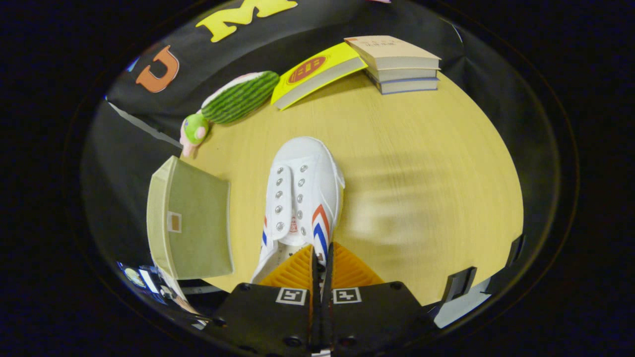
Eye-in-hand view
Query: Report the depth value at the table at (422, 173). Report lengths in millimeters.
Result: 225 mm
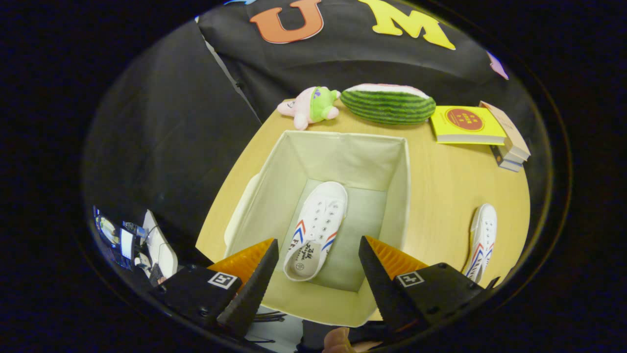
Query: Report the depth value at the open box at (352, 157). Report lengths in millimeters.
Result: 242 mm
